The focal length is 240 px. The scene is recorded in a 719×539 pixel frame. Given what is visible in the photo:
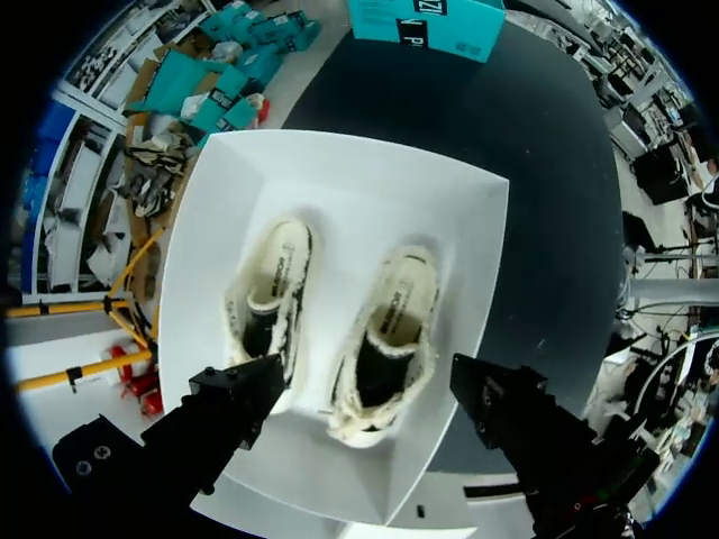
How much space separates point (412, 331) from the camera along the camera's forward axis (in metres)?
0.258

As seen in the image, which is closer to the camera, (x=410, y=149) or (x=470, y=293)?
(x=410, y=149)

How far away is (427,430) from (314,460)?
0.588ft

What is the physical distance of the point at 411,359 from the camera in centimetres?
22.4

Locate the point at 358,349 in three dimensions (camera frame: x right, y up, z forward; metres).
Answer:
(-0.007, -0.070, 0.220)

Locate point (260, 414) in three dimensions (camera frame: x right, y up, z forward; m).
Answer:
(-0.042, -0.055, 0.076)

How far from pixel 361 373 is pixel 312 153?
0.742ft

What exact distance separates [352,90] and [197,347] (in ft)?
1.510

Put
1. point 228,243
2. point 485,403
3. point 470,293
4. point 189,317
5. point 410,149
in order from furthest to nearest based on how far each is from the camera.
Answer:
point 228,243
point 189,317
point 470,293
point 410,149
point 485,403

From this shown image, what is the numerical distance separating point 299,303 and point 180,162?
1.558 metres

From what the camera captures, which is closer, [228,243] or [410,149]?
[410,149]

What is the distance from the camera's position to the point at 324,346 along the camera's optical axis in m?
0.298

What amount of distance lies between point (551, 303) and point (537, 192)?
177 mm

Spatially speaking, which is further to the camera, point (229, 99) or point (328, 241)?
point (229, 99)

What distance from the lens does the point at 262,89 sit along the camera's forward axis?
99.0 cm

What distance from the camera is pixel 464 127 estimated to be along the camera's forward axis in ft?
0.982

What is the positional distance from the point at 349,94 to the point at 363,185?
20.1 cm

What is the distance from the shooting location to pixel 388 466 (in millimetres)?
253

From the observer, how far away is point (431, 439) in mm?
165

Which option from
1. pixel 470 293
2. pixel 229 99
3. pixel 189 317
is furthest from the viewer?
pixel 229 99

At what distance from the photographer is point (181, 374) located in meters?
0.212

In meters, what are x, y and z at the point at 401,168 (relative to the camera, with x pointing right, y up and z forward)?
(0.033, 0.099, 0.201)

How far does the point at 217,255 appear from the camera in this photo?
0.864 ft
